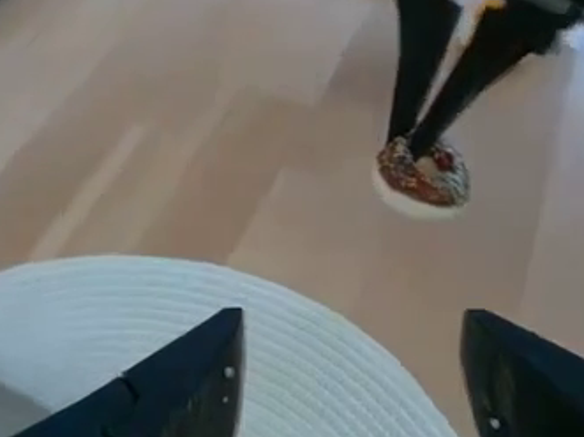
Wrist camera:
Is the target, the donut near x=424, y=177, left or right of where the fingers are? right
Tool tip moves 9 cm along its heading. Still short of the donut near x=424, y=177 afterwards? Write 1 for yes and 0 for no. 1
